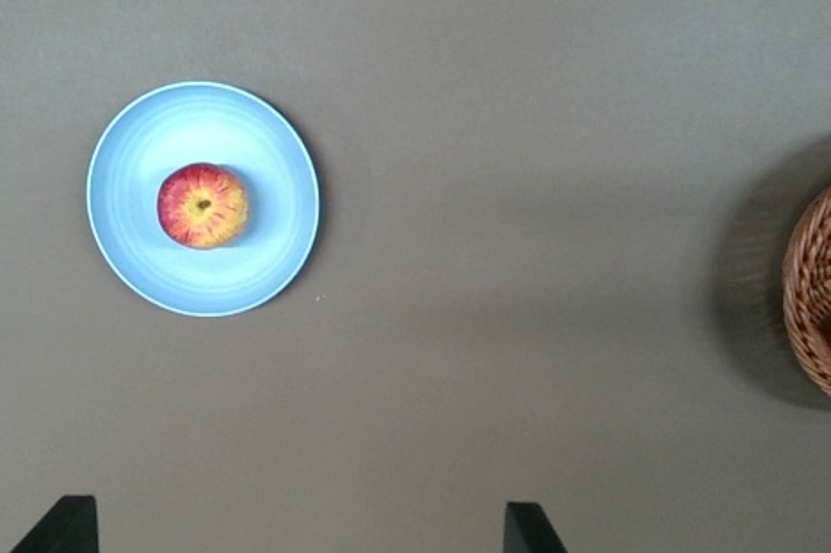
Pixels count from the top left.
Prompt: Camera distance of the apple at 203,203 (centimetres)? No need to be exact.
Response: Roughly 54 cm from the viewpoint.

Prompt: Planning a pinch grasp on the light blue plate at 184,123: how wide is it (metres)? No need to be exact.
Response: I'd estimate 0.20 m.

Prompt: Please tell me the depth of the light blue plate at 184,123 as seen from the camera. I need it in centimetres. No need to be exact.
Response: 59 cm from the camera.

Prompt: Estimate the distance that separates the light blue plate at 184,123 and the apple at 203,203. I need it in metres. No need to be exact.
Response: Approximately 0.09 m.

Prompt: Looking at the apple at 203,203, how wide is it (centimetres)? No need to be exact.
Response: My estimate is 7 cm.

